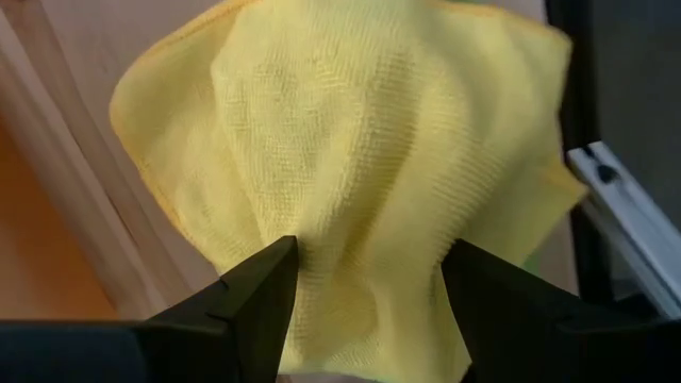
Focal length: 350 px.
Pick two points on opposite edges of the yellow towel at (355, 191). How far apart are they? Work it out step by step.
True size ≈ 17.0 cm
Edges: (152, 191), (581, 191)
Apparent size = 581 − 152 = 429 px
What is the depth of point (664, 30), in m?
0.18
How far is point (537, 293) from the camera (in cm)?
7.0
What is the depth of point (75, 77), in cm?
14.7
